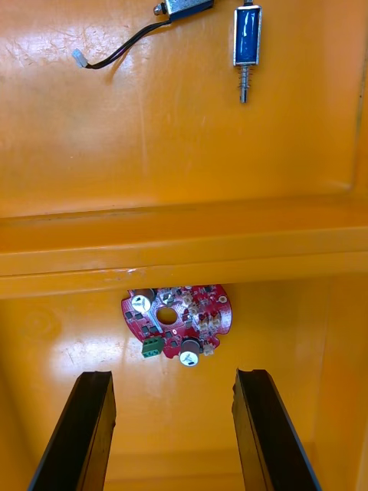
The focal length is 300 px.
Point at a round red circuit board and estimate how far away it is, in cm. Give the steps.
Pixel: (176, 322)
Endpoints: (129, 330), (232, 324)
Apparent span = sqrt((232 - 129)^2 + (330 - 324)^2) = 103 px
Real span ≈ 8.8 cm
Distance = focal length * real span / apparent span = 300 * 8.8 / 103 = 25.6 cm
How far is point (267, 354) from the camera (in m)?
0.274
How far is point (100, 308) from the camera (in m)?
0.257
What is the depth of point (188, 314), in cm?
24.8
